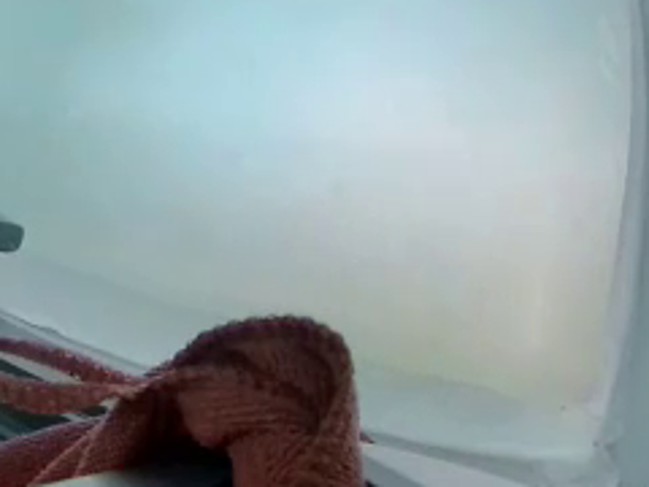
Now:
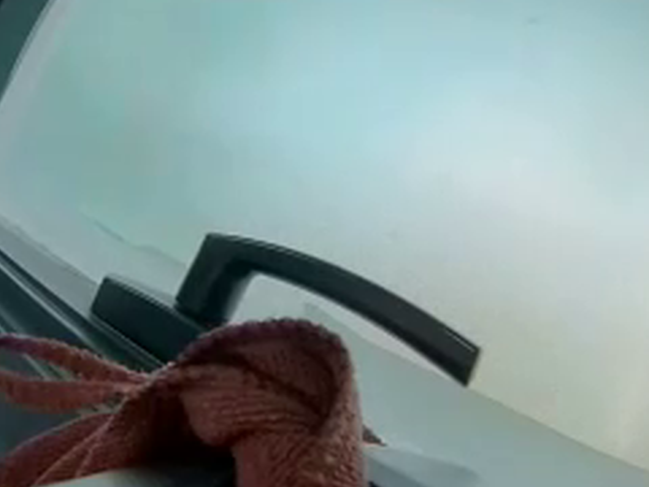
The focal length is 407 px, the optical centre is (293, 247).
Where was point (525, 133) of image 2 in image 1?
[110, 62]
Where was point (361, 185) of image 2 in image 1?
[14, 131]
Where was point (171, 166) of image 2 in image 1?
out of view
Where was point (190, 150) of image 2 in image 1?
out of view
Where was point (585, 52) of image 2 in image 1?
out of view
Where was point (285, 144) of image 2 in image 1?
out of view
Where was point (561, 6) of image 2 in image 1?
out of view
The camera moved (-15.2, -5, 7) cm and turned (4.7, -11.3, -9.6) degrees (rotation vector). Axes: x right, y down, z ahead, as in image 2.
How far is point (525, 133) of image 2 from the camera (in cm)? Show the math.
Same point in image 1: (110, 62)
Lens distortion: too large to triangulate
Depth by eye ~ 17.1 cm
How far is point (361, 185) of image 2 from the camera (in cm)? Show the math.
Same point in image 1: (14, 131)
Lens distortion: too large to triangulate
Depth by eye ~ 19.7 cm
